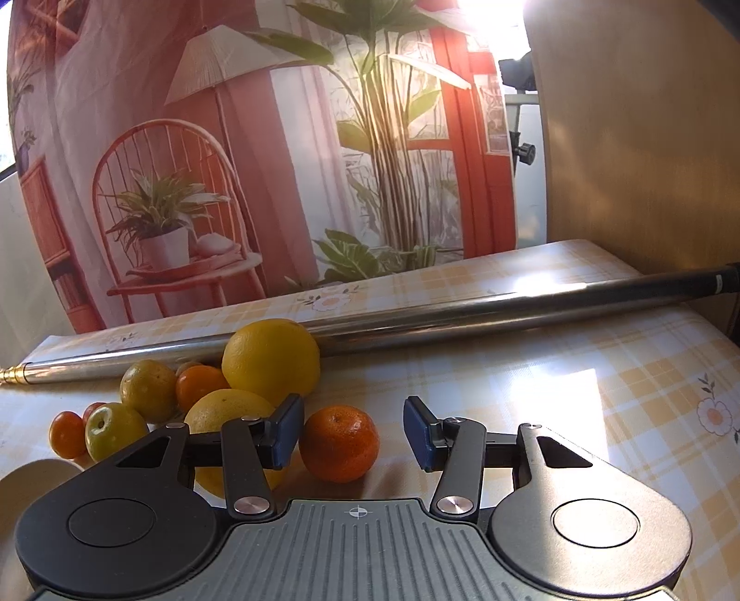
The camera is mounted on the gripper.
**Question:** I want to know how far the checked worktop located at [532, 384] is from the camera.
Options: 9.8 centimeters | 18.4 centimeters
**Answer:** 18.4 centimeters

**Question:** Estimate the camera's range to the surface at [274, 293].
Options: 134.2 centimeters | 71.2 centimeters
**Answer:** 71.2 centimeters

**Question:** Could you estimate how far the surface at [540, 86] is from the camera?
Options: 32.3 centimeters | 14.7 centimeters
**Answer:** 32.3 centimeters

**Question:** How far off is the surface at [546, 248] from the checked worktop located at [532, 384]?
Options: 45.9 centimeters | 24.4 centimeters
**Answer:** 24.4 centimeters

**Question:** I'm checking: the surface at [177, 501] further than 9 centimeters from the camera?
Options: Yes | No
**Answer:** No

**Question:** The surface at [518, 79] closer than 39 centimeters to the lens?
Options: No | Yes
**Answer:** No

